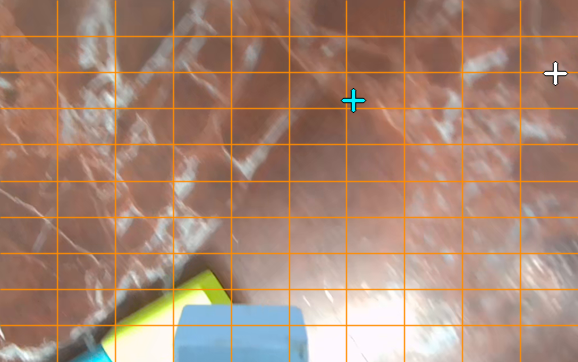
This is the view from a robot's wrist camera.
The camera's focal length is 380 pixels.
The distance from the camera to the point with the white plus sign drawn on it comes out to 0.143 m.
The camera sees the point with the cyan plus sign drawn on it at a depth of 0.150 m.
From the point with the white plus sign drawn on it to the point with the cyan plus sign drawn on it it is 0.067 m.
